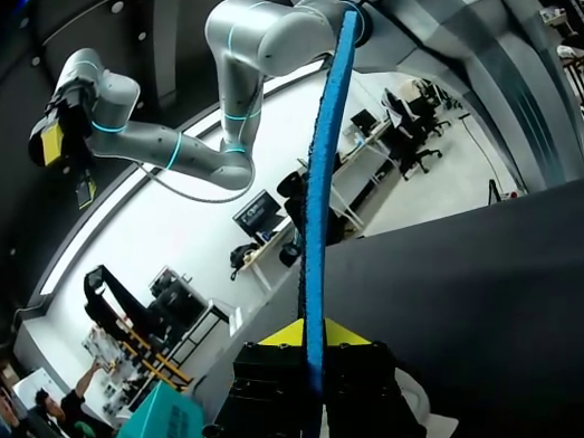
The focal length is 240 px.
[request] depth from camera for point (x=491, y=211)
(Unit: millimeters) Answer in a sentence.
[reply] Point (x=491, y=211) is at a depth of 264 mm.
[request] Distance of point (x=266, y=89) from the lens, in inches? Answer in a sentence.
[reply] Relative to the camera, point (x=266, y=89) sits at a depth of 132.9 in.
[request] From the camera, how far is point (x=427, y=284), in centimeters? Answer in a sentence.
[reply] The camera is separated from point (x=427, y=284) by 28.4 cm.
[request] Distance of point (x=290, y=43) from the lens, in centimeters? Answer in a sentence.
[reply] In this image, the depth of point (x=290, y=43) is roughly 26.6 cm.
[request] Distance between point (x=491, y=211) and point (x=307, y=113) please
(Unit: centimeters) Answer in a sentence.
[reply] As the crow flies, point (x=491, y=211) to point (x=307, y=113) is 407.9 cm.
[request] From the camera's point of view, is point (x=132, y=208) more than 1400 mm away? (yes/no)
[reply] Yes.
